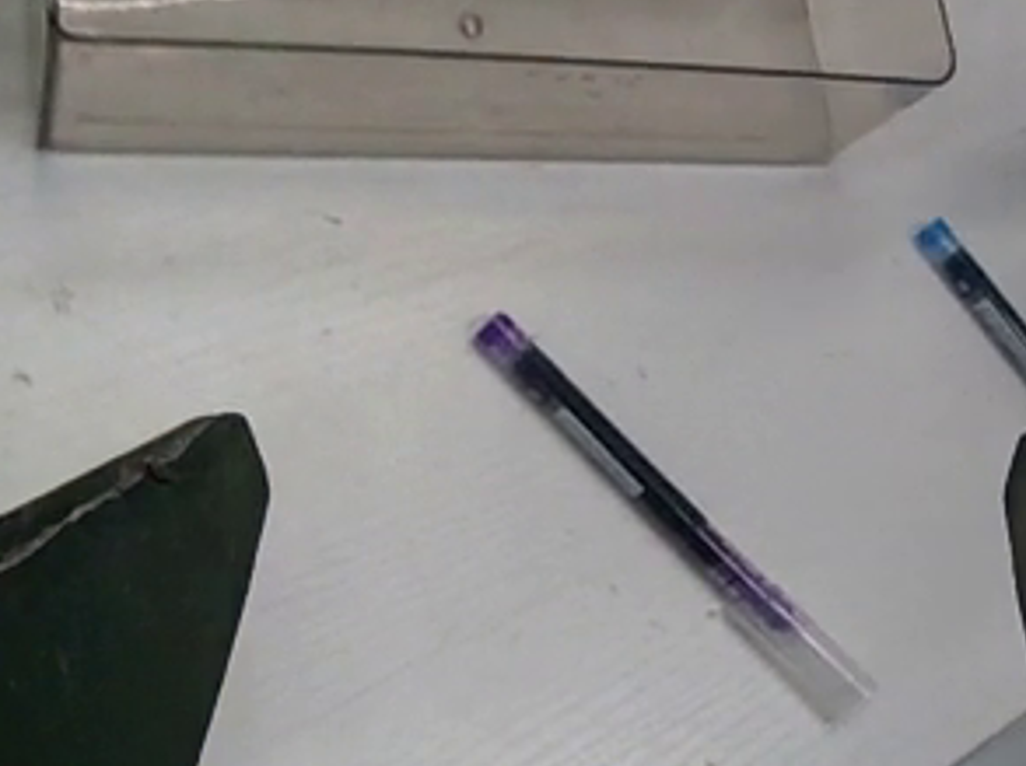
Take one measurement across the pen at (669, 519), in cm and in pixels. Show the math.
Actual size ≈ 14.2 cm
Endpoints: (479, 328), (854, 706)
Size in pixels = √((854 - 479)² + (706 - 328)²) = 532 px
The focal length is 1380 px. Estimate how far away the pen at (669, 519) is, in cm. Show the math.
Distance = focal length × actual size / size in pixels = 1380 × 14.2 / 532 = 36.8 cm
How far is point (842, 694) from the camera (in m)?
0.368
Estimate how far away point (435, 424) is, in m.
0.339
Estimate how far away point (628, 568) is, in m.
0.352
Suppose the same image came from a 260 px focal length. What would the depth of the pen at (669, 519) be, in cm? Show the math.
Distance = focal length × actual size / size in pixels = 260 × 14.2 / 532 = 6.9 cm
